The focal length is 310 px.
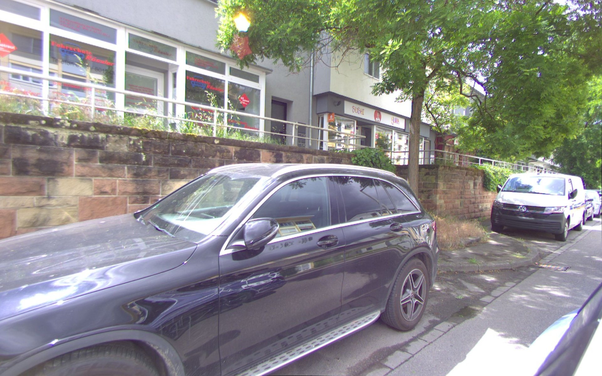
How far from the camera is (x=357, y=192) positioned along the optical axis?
9.48 ft

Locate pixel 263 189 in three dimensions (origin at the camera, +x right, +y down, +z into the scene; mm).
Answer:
(-243, 33, 2253)

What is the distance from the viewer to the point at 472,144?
1108cm

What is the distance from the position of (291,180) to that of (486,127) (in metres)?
10.1

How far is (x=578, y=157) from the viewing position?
28334 mm

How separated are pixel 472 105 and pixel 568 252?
15.1 ft

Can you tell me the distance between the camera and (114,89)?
383cm

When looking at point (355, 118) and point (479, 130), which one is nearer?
point (479, 130)

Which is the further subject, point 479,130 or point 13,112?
point 479,130

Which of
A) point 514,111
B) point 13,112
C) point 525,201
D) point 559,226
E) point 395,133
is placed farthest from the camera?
point 395,133

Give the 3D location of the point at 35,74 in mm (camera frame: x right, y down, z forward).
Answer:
(-2809, -1140, 3350)

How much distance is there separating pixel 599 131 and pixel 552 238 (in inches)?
954

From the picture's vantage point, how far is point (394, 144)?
53.0 feet

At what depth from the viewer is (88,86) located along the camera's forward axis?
12.0 ft

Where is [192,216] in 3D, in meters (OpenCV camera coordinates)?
(-1.11, 0.33, 3.31)

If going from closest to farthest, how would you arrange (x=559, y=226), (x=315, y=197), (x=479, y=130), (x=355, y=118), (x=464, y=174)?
(x=315, y=197), (x=559, y=226), (x=479, y=130), (x=464, y=174), (x=355, y=118)

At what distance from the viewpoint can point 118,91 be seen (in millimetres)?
3863

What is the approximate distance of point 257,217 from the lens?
11.8 feet

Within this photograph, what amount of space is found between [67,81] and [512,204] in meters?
11.0

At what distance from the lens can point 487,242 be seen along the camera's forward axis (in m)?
7.07

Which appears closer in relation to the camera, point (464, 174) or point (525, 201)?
point (525, 201)

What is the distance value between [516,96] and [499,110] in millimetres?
334

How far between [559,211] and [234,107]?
922 centimetres
